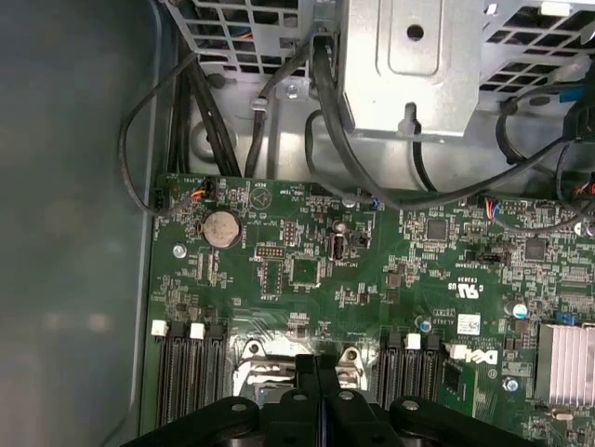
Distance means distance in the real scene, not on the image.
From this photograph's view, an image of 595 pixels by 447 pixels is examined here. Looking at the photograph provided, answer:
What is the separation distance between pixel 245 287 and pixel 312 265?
1.57 inches

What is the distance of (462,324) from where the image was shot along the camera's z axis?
0.21 m

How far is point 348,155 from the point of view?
0.502 feet

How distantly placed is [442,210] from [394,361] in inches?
3.55

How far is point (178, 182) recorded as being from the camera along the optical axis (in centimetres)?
21.1

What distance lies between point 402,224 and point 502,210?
59mm

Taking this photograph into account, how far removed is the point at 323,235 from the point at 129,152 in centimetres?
11.0

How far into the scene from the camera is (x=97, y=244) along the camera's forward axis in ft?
0.52

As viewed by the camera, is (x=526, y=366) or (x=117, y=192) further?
(x=526, y=366)

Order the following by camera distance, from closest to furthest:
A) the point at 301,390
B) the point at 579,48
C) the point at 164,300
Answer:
1. the point at 301,390
2. the point at 579,48
3. the point at 164,300

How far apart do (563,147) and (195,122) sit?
213 mm

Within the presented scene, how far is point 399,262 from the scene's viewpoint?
0.21 metres

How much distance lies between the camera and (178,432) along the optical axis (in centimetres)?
9.2

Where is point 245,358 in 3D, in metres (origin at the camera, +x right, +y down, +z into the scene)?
(-0.028, 0.074, 0.208)

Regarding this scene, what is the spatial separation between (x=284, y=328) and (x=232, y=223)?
2.62 inches

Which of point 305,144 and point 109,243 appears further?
point 305,144

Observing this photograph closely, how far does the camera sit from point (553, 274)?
21.2cm

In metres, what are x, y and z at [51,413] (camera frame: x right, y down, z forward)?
(-0.089, 0.068, 0.134)

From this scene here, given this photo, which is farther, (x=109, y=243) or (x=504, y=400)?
(x=504, y=400)

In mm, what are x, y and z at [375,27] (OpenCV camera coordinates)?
(28, -71, 130)

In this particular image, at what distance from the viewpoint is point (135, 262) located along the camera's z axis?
0.646ft

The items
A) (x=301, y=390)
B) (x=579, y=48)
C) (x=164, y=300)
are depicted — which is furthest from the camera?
(x=164, y=300)

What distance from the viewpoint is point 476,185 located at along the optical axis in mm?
202
